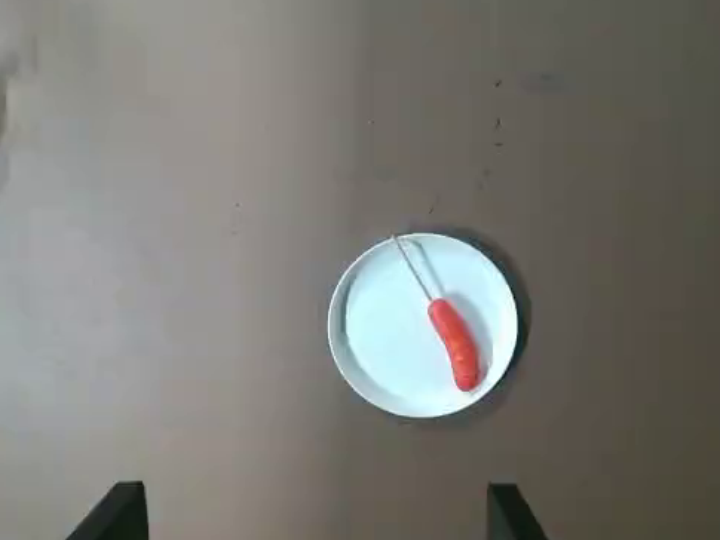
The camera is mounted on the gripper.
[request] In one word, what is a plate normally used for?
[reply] Serving
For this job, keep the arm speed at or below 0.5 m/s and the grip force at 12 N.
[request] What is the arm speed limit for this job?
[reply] 0.5 m/s
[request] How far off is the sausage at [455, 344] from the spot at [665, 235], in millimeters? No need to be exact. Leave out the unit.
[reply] 225
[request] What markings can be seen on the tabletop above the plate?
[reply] There are a few small dark specks scattered on the surface.
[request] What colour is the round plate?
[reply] White
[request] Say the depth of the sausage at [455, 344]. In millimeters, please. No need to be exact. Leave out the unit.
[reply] 548
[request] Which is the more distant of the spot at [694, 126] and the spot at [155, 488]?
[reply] spot at [155, 488]
